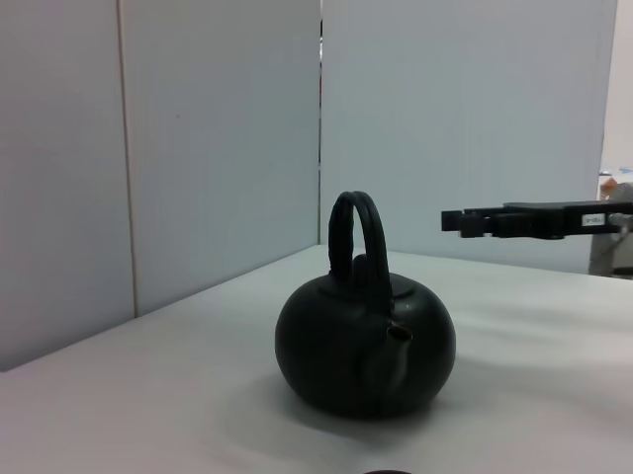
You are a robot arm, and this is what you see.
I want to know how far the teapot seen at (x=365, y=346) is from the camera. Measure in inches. 14.8
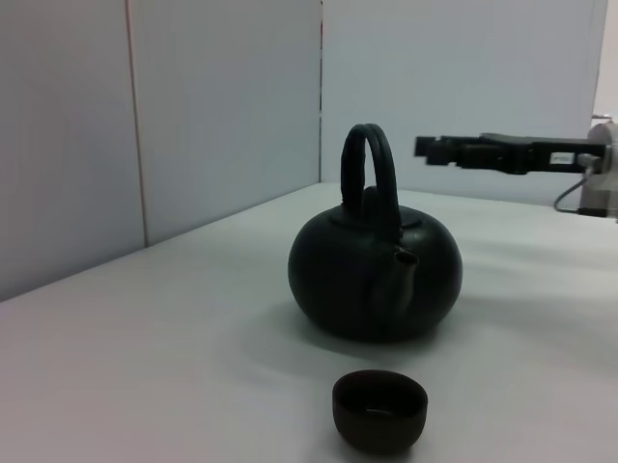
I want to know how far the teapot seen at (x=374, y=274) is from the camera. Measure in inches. 15.3
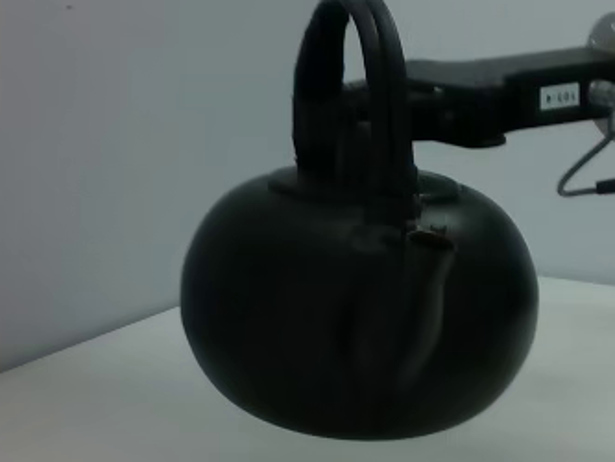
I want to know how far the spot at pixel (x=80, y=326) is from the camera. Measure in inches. 27.9
